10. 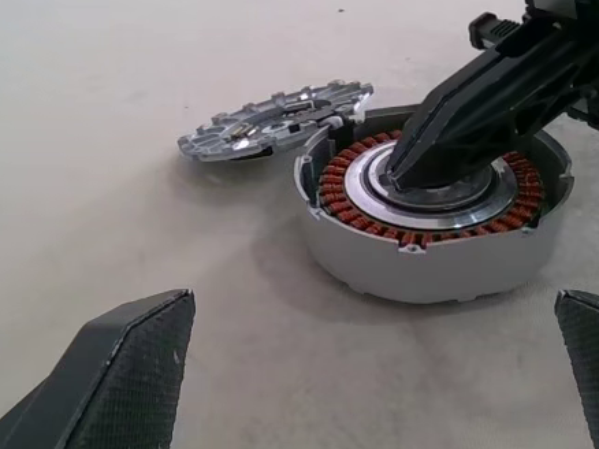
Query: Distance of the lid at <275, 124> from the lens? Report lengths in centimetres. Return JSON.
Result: {"value_cm": 24.7}
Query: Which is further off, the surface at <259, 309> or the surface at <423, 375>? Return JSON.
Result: {"value": "surface at <259, 309>"}
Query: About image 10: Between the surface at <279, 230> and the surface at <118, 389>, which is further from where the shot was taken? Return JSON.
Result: {"value": "surface at <279, 230>"}
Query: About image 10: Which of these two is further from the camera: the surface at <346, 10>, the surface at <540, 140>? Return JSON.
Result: {"value": "surface at <346, 10>"}
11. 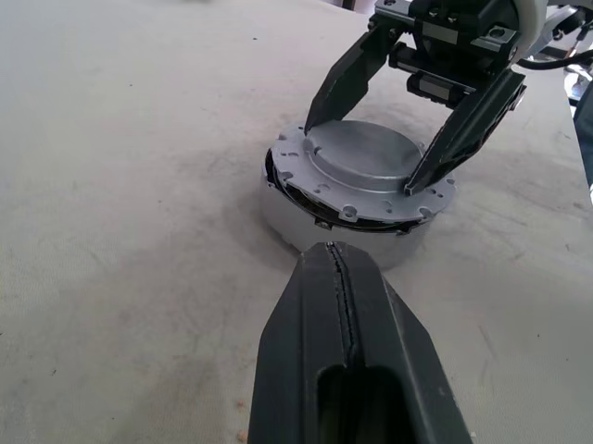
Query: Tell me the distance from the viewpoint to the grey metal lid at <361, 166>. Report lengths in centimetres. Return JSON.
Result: {"value_cm": 17.7}
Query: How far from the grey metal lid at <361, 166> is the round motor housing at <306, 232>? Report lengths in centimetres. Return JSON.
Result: {"value_cm": 4.2}
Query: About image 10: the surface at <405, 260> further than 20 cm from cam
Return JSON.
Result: {"value": false}
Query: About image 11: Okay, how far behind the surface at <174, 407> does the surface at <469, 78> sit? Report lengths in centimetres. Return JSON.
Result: {"value_cm": 6.0}
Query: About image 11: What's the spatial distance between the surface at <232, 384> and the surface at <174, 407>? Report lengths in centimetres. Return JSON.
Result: {"value_cm": 2.1}
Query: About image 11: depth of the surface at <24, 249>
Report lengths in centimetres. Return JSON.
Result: {"value_cm": 16.4}
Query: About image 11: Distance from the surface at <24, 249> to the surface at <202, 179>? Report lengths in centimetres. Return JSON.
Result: {"value_cm": 9.6}
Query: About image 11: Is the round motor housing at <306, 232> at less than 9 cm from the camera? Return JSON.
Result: {"value": false}
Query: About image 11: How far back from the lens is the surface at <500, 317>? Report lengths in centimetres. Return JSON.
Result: {"value_cm": 17.9}
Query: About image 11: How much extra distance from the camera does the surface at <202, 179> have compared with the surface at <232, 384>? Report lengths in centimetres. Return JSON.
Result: {"value_cm": 8.4}
